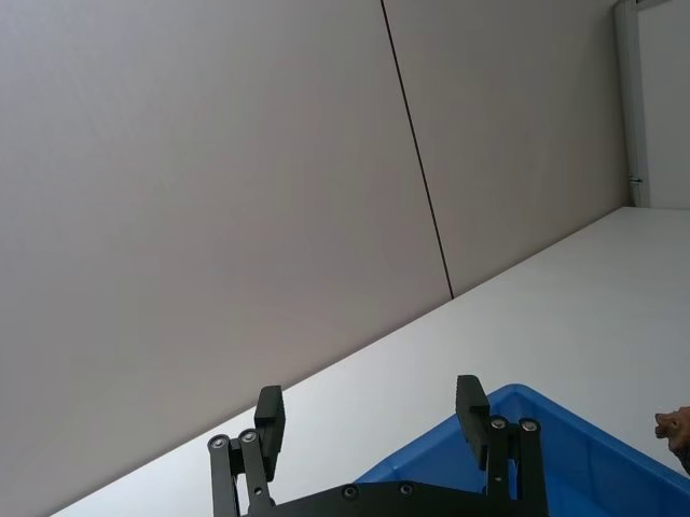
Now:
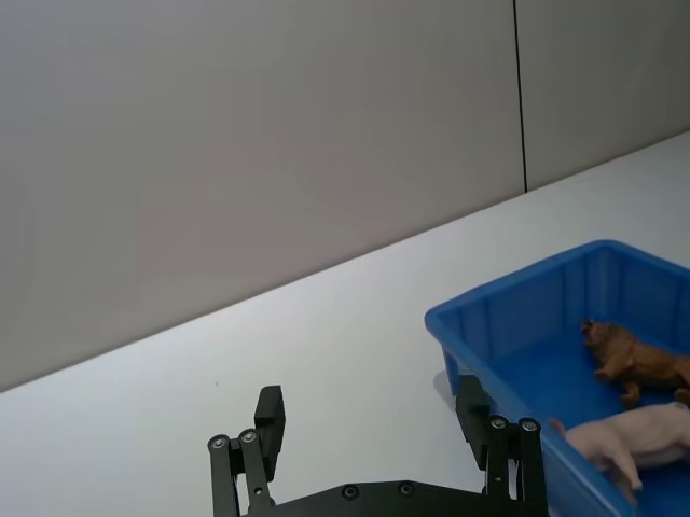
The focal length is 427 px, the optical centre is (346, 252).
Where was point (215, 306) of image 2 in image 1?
[126, 470]
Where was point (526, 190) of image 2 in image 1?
[452, 295]
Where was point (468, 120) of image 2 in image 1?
[384, 238]
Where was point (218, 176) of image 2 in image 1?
[122, 330]
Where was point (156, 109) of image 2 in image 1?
[47, 271]
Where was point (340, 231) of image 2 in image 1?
[263, 366]
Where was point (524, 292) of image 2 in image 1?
[436, 457]
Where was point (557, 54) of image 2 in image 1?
[461, 169]
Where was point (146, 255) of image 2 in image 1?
[39, 428]
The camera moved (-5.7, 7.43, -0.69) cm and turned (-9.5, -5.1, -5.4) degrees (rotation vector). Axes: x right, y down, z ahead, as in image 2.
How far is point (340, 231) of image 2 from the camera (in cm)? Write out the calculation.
Same point in image 1: (263, 366)
Lens distortion: small
With the camera's turn undone = (263, 366) rotated by (9.5, 5.1, 5.4) degrees = (297, 286)
Parallax in y = 286 − 231 = 55 px
Pixels from centre = 286 − 252 = 34 px
Depth = (focal length × move down − pixels from centre × move ahead) / parallax = (427 × 7.43 − 34 × (-0.69)) / 55 = (3172.61 − (-23.46)) / 55 = 3196.07 / 55 = 58.1 cm
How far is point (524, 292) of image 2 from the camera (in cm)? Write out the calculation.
Same point in image 1: (436, 457)
Lens distortion: small
With the camera's turn undone = (436, 457) rotated by (9.5, 5.1, 5.4) degrees = (454, 388)
Parallax in y = 388 − 292 = 96 px
Pixels from centre = 388 − 252 = 136 px
Depth = (focal length × move down − pixels from centre × move ahead) / parallax = (427 × 7.43 − 136 × (-0.69)) / 96 = (3172.61 − (-93.84)) / 96 = 3266.45 / 96 = 34.0 cm
